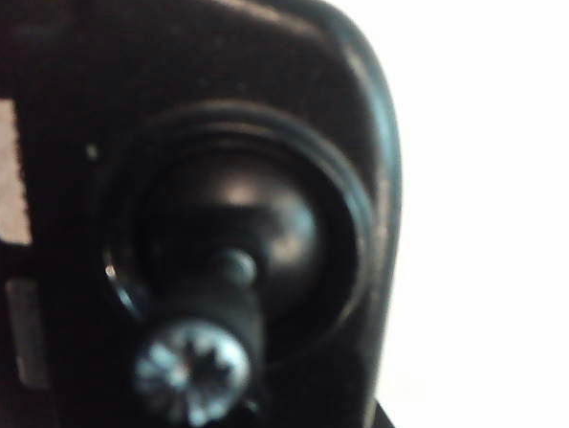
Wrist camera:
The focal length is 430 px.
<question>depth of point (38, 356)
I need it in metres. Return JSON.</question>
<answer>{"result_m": 0.073}</answer>
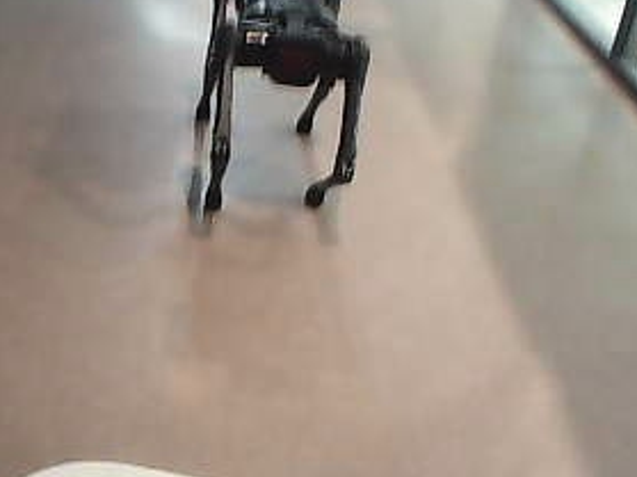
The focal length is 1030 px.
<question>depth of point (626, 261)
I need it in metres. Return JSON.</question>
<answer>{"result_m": 2.511}</answer>
